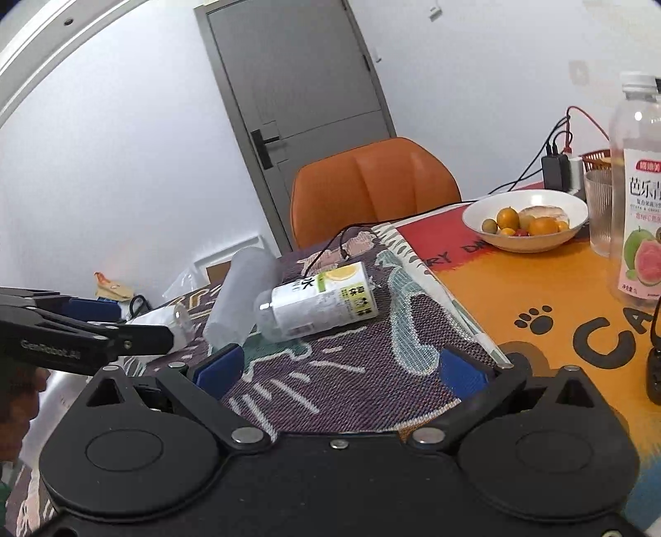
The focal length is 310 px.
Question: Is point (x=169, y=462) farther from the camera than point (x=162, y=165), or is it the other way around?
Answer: point (x=162, y=165)

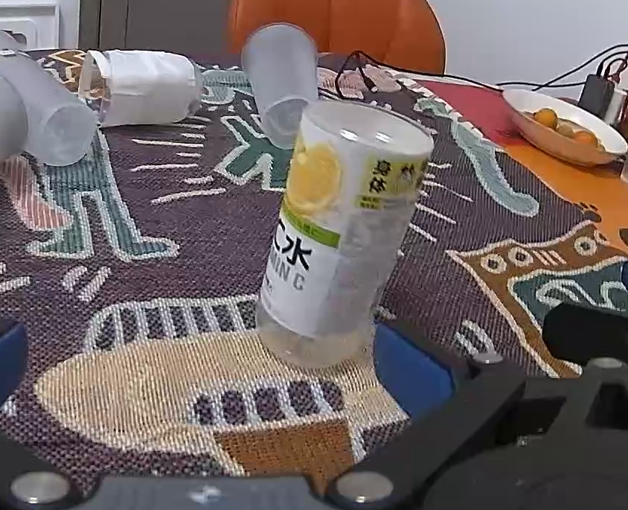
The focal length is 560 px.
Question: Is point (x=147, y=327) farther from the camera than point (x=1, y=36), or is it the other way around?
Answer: point (x=1, y=36)

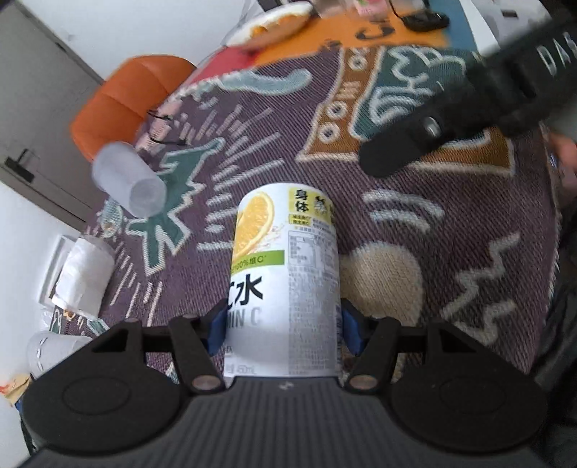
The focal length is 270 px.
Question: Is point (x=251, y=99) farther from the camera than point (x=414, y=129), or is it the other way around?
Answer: point (x=251, y=99)

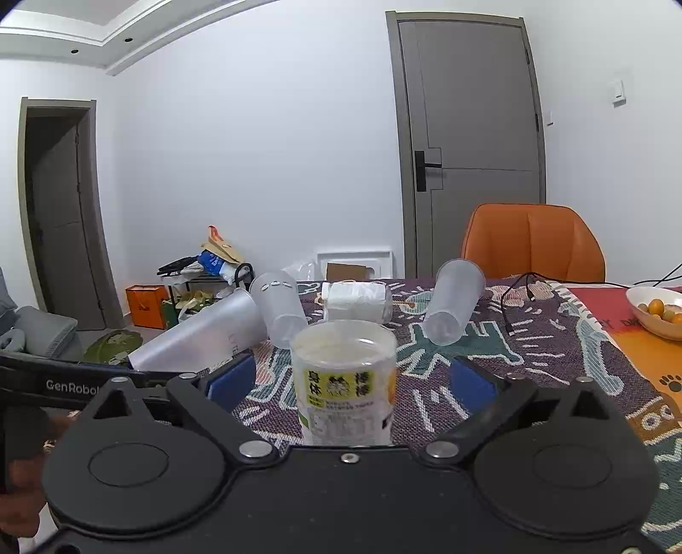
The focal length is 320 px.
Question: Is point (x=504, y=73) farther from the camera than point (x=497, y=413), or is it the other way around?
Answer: point (x=504, y=73)

